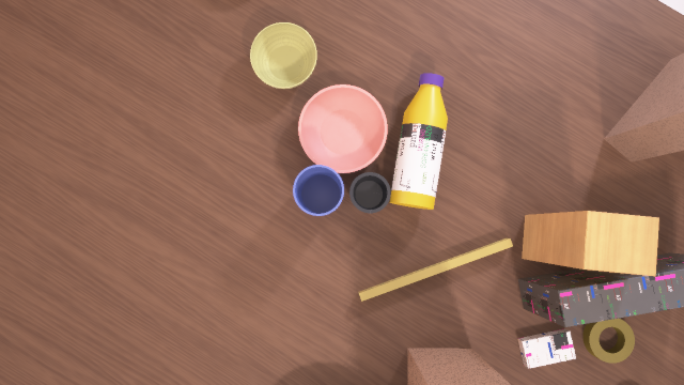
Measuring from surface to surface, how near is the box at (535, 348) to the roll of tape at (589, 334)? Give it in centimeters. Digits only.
2
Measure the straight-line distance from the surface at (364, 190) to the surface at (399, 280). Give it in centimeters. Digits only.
12
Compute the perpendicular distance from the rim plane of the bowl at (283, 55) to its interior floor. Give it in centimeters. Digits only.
3
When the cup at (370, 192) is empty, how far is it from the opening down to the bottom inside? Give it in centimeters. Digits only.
3
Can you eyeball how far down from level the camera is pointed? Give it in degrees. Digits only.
86
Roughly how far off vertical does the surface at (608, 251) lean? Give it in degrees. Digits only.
90
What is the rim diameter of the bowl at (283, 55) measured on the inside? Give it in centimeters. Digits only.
8
